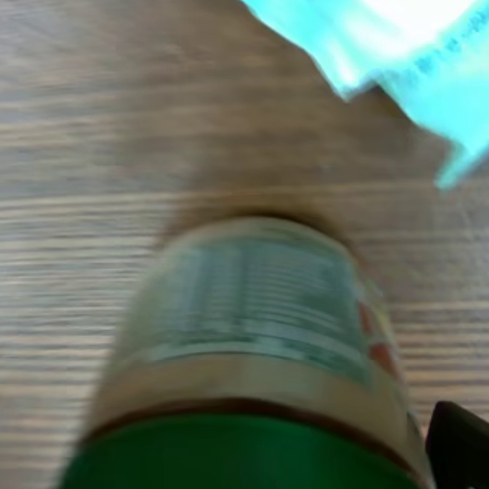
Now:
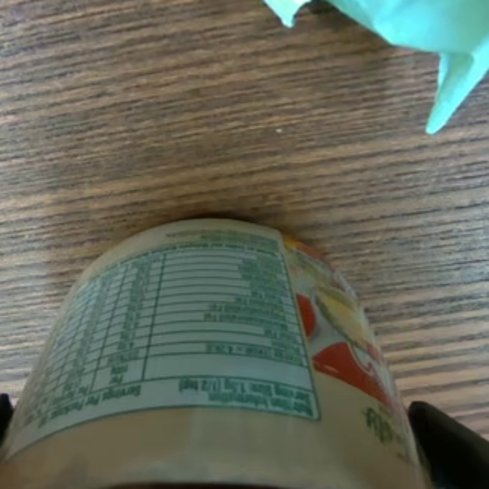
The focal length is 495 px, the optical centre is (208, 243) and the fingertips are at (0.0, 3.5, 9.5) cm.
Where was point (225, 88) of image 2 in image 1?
[286, 131]
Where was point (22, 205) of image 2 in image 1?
[116, 200]
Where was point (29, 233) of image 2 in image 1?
[118, 221]
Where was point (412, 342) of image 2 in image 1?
[414, 342]
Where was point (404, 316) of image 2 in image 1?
[410, 322]
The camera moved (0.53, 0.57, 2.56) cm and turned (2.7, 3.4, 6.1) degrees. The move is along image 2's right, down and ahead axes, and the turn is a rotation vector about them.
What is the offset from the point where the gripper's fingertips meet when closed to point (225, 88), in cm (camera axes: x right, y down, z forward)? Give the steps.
Same point in image 1: (286, 131)
Lens distortion: small
Without the rotation = (286, 131) rotated by (-2.7, -3.4, -6.1) degrees = (245, 150)
Disparity in y = 150 - 88 = 62 px
Pixels from centre = 150 - 243 = -93 px
Depth = (focal length * move down - pixels from centre * move ahead) / disparity = (495 * 0.57 - (-93) * 2.56) / 62 = (282.15 - (-238.08)) / 62 = 520.23 / 62 = 8.4 cm
Right of the camera = (x - centre x) * depth / focal length = (225 - 208) * 8.4 / 495 = 0.3 cm
Down from the camera = (y - centre y) * depth / focal length = (88 - 243) * 8.4 / 495 = -2.6 cm
From the fingertips = (right, down, depth) - fingertips = (0.3, -2.6, 8.4) - (0.0, 3.5, 9.5) = (0.3, -6.1, -1.1) cm
Between the fingers? no
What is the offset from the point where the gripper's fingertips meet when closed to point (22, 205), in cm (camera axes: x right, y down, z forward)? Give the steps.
Same point in image 1: (116, 200)
Lens distortion: small
Without the rotation = (116, 200) rotated by (-2.7, -3.4, -6.1) degrees = (83, 235)
Disparity in x = 83 - 22 = 61 px
Pixels from centre = 83 - 208 = -125 px
Depth = (focal length * move right - pixels from centre * move ahead) / disparity = (495 * 0.53 - (-125) * 2.56) / 61 = (262.35 - (-320)) / 61 = 582.35 / 61 = 9.5 cm
Right of the camera = (x - centre x) * depth / focal length = (22 - 208) * 9.5 / 495 = -3.6 cm
Down from the camera = (y - centre y) * depth / focal length = (205 - 243) * 9.5 / 495 = -0.7 cm
From the fingertips = (right, down, depth) - fingertips = (-3.6, -0.7, 9.5) - (0.0, 3.5, 9.5) = (-3.6, -4.2, 0.0) cm
Between the fingers? no
